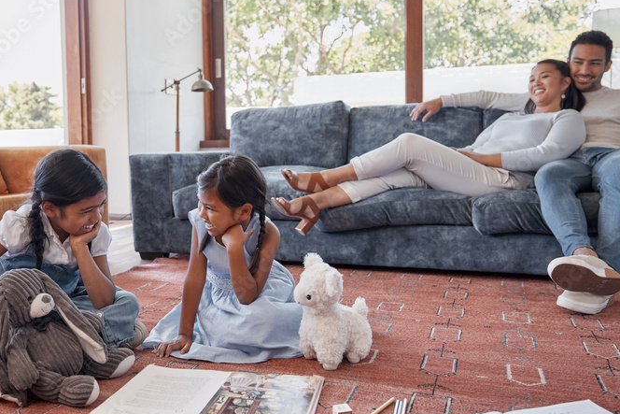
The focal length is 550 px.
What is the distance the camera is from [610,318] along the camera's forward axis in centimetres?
180

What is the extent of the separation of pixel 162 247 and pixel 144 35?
2033 mm

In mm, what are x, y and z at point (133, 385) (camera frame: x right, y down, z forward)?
(-383, 384, 1192)

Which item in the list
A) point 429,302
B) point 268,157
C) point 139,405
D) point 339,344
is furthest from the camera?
point 268,157

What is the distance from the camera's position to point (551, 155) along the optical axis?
91.1 inches

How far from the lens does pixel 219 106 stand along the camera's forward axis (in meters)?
4.81

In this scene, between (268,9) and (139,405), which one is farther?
(268,9)

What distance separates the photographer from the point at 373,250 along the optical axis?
2.48 meters

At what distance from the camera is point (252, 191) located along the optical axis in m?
1.38

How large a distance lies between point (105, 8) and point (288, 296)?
3.13 meters

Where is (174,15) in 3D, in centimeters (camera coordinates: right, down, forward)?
(-111, -156, 437)

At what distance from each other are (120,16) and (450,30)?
242cm

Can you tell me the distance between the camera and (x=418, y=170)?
246 cm

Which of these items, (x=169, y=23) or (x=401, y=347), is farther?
(x=169, y=23)

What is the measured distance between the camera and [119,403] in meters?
1.12

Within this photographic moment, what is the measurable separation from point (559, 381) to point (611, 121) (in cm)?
157

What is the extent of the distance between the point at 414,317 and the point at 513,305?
393mm

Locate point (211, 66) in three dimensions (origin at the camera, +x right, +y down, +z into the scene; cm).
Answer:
(-87, -124, 478)

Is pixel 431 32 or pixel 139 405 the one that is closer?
pixel 139 405

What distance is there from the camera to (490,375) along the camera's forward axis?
4.36 ft

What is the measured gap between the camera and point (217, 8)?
4.73 metres

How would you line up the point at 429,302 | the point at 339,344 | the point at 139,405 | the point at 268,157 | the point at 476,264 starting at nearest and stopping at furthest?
the point at 139,405
the point at 339,344
the point at 429,302
the point at 476,264
the point at 268,157

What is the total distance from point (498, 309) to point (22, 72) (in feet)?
13.9
